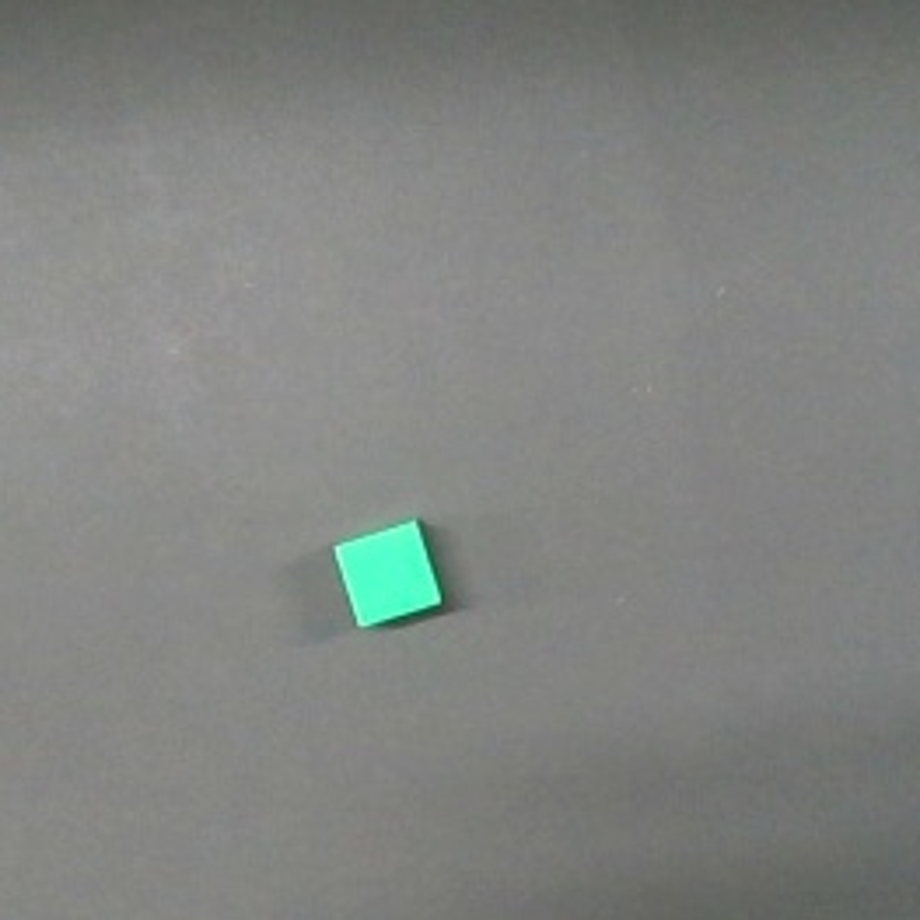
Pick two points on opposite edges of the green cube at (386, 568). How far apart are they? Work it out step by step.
Physical size ≈ 3.6 cm
Edge pixels: (376, 534), (401, 618)
Size in the image = √((401 − 376)² + (618 − 534)²) = 88 px
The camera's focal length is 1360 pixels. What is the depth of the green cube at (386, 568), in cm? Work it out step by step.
Depth = focal length × physical size / size in the image = 1360 × 3.6 / 88 = 55.6 cm
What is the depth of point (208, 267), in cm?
57.3
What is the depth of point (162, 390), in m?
0.58
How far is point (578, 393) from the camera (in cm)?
57.4
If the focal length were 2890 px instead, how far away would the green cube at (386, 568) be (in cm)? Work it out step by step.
Depth = focal length × physical size / size in the image = 2890 × 3.6 / 88 = 118.2 cm
